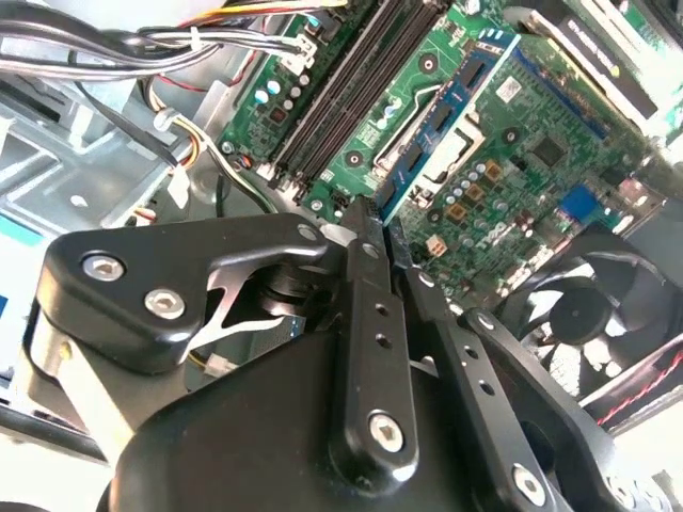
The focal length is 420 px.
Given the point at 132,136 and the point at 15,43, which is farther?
the point at 132,136

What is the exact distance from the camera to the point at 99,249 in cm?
7.8

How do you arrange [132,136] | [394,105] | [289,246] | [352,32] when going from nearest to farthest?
[289,246]
[132,136]
[352,32]
[394,105]

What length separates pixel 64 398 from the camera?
8.2cm

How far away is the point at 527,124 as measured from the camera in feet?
0.91

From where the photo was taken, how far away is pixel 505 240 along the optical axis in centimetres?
32.4

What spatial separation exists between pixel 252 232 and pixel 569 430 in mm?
85

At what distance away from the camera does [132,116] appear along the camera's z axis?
249 millimetres

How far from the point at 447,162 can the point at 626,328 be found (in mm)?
142

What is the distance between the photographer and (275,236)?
10.9 centimetres

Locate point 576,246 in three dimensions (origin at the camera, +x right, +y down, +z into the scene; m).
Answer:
(0.149, -0.004, 0.264)

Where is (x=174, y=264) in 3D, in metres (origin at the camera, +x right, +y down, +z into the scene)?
(-0.033, 0.002, 0.083)

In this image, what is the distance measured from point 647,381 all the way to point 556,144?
161mm

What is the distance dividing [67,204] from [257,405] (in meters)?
0.14

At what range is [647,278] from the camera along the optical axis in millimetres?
219

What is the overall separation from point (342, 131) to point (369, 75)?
0.04 m

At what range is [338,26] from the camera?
0.23m

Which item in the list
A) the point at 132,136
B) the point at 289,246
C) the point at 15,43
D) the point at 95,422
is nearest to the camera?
the point at 95,422

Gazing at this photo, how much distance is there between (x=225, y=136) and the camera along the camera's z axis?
0.28m

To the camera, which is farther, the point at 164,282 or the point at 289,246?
the point at 289,246

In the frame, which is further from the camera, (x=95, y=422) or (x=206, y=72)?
(x=206, y=72)

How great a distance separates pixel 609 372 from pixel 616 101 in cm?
13.2

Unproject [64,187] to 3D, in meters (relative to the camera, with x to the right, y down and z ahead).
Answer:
(-0.112, -0.027, 0.170)
